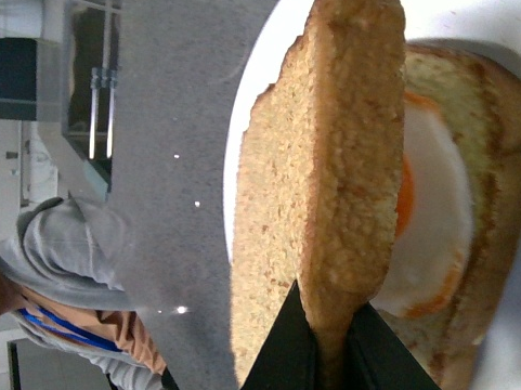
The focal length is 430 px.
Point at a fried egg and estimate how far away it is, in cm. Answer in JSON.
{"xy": [433, 207], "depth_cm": 13.2}
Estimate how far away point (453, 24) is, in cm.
14.7
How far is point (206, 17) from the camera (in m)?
0.371
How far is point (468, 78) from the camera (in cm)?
12.7
